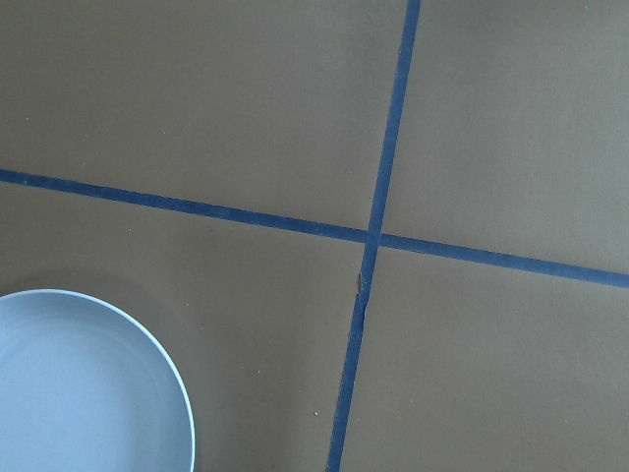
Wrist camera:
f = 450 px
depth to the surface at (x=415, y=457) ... 35 cm
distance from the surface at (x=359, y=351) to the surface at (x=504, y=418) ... 12 cm
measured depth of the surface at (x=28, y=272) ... 37 cm
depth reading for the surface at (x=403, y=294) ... 35 cm
